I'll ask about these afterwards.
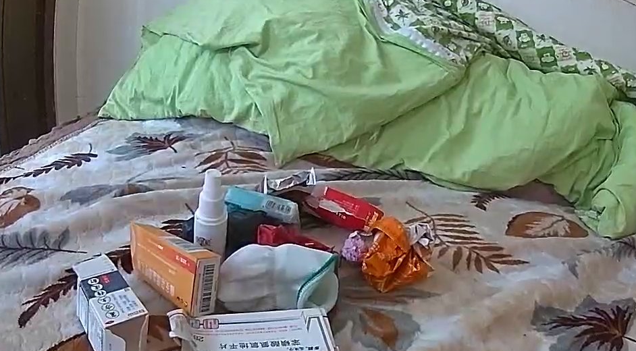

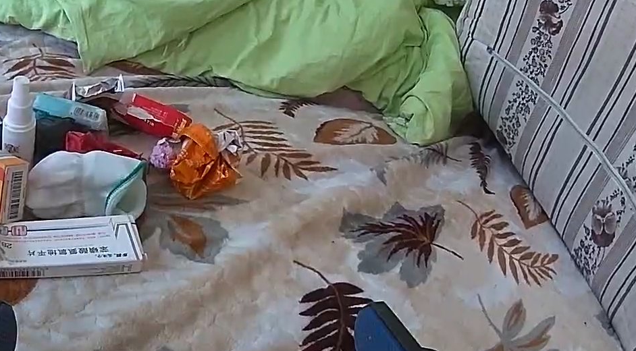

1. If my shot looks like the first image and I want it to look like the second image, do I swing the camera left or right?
Right.
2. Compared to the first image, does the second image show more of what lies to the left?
No.
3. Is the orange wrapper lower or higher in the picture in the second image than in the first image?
Higher.
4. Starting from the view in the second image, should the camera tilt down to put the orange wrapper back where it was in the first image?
No.
